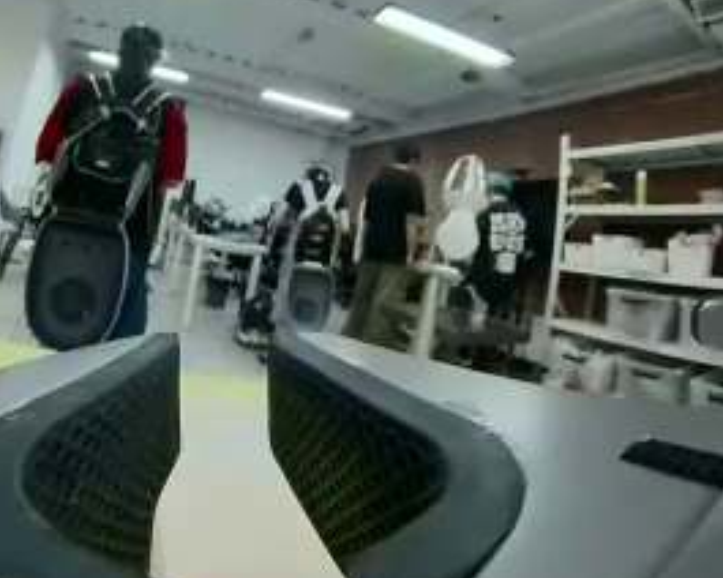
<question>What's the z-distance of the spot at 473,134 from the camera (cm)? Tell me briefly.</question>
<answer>I'd say 491cm.</answer>
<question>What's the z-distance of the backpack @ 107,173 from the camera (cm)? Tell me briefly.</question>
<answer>I'd say 117cm.</answer>
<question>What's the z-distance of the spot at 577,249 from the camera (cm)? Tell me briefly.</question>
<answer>I'd say 318cm.</answer>
